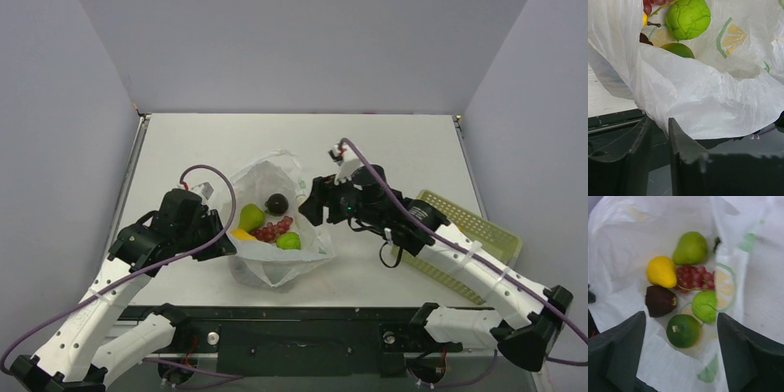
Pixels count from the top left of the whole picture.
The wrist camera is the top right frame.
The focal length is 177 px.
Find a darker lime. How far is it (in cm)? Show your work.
Pixel: (679, 49)
Endpoints: (666, 43), (693, 55)
Span in pixels = √((693 − 666)² + (55 − 43)²) = 30 px
Actual span ≈ 5.1 cm
Distance from the camera = focal length × actual span ÷ span in pixels = 177 × 5.1 ÷ 30 = 30.1 cm
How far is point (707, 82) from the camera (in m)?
0.186
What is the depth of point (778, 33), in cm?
23.6
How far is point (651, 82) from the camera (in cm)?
15.0
